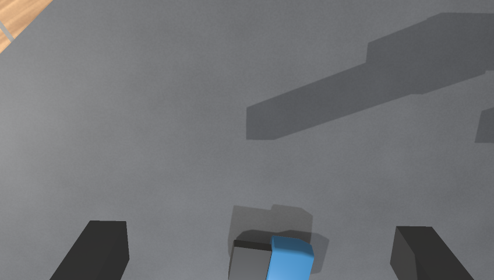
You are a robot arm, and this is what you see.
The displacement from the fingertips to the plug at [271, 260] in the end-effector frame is 1 centimeter to the right, 4 centimeters down and 5 centimeters forward.
